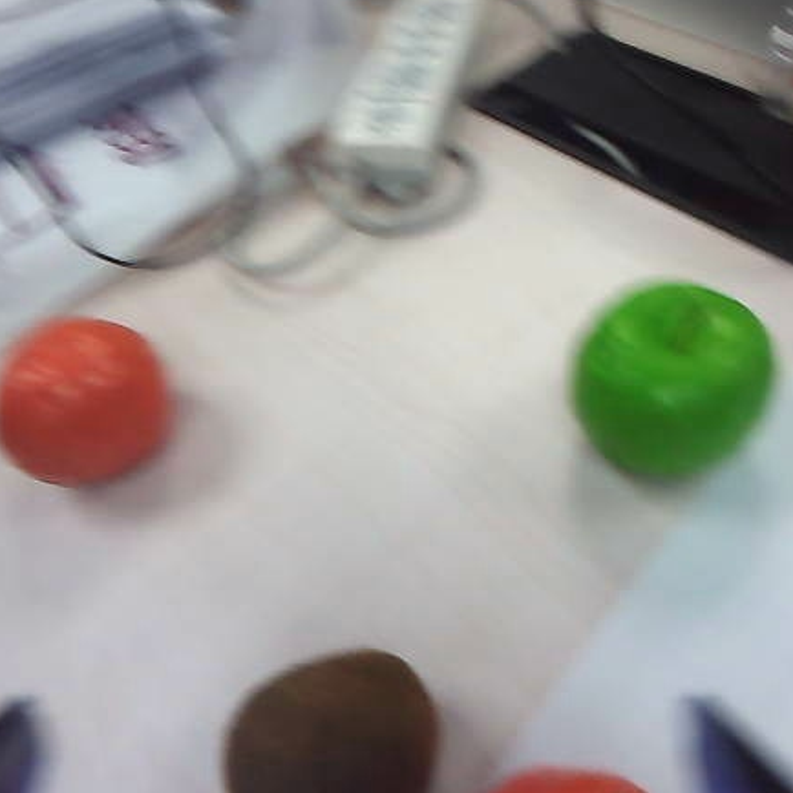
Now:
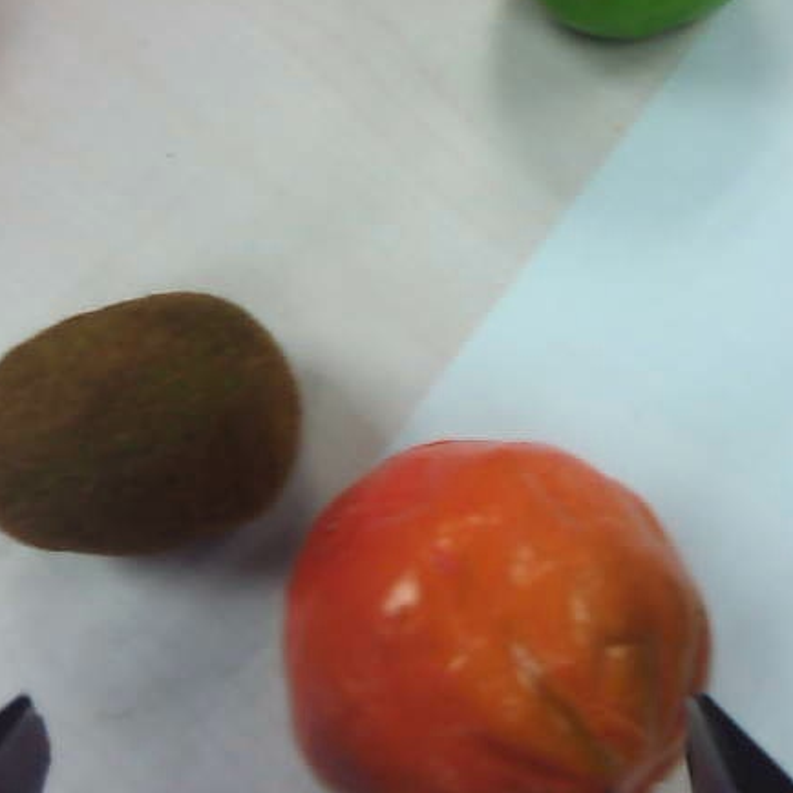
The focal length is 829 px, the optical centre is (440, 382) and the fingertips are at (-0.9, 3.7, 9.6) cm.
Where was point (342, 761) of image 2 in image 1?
out of view
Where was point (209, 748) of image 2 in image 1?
out of view
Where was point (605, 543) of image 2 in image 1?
out of view
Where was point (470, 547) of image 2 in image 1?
out of view
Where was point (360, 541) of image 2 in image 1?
out of view
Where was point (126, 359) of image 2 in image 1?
[340, 699]
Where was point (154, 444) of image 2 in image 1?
[350, 760]
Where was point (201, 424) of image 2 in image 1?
[381, 747]
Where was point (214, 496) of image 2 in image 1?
out of view
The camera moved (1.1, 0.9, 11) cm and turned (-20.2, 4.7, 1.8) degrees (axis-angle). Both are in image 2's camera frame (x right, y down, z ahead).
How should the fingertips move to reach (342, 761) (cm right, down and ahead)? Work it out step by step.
Match in image 1: out of view, so can't triangulate
Depth by eye ≈ 12.8 cm
Right of the camera = (x − centre x) × depth ÷ focal length = (342 − 440) × 12.8 ÷ 829 = -1.5 cm
Down from the camera = (y − centre y) × depth ÷ focal length = (761 − 382) × 12.8 ÷ 829 = 5.9 cm
Offset = (right, down, depth) − fingertips = (-1.5, 5.9, 12.8) − (-0.9, 3.7, 9.6) = (-0.6, 2.2, 3.2) cm
Between the fingers? no
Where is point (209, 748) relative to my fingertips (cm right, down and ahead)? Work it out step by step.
Match in image 1: out of view, so can't triangulate
Depth by eye ≈ 19.0 cm
Right of the camera = (x − centre x) × depth ÷ focal length = (209 − 440) × 19.0 ÷ 829 = -5.3 cm
Down from the camera = (y − centre y) × depth ÷ focal length = (748 − 382) × 19.0 ÷ 829 = 8.4 cm
Offset = (right, down, depth) − fingertips = (-5.3, 8.4, 19.0) − (-0.9, 3.7, 9.6) = (-4.4, 4.7, 9.4) cm
Between the fingers? no
